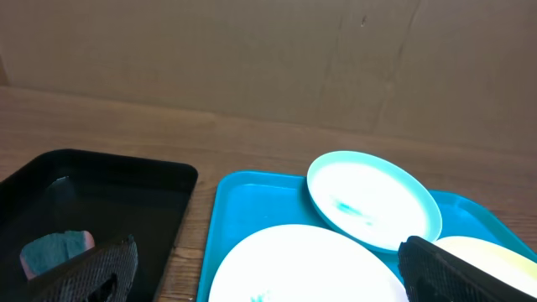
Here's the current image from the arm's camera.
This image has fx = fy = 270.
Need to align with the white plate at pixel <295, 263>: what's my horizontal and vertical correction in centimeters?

2.9 centimeters right; 16.3 centimeters down

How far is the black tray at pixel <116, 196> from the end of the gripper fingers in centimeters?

30.5 centimeters

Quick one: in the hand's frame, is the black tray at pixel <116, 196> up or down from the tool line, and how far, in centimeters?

12.4 centimeters down

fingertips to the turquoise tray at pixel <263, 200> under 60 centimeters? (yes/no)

Yes

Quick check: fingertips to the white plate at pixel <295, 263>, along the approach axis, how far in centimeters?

13.8 centimeters

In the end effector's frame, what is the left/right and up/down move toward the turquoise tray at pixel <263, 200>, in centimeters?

0.8 centimeters left; 15.1 centimeters down

